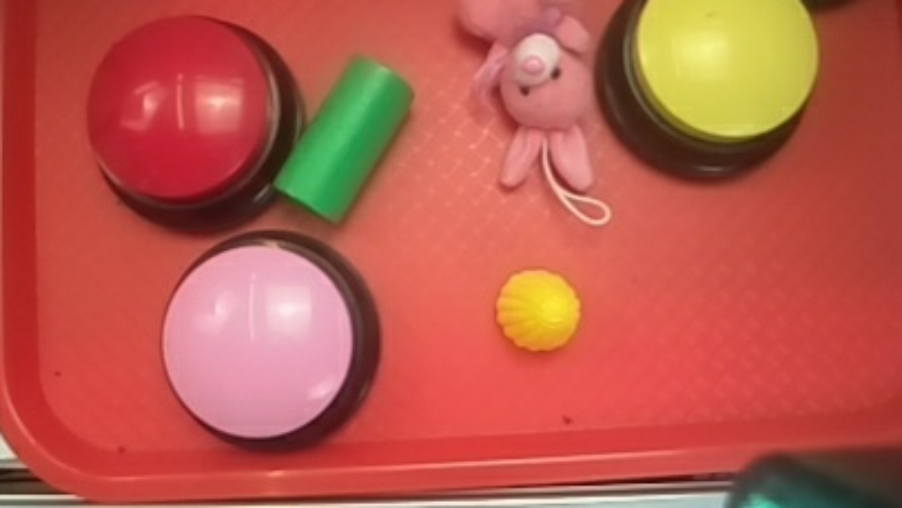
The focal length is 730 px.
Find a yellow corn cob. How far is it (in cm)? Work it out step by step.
Pixel: (539, 309)
Edge pixels: (497, 310), (579, 310)
Apparent span = 579 − 497 = 82 px
True span ≈ 3.2 cm
Distance from the camera = focal length × true span ÷ apparent span = 730 × 3.2 ÷ 82 = 28.5 cm
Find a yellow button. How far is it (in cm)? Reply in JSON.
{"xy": [723, 49], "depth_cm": 27.1}
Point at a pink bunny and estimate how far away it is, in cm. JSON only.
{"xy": [533, 80], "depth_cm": 27.5}
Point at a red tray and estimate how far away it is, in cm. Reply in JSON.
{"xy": [880, 324], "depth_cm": 30.5}
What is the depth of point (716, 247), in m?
0.305
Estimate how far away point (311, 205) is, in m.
0.277
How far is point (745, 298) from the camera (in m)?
0.304
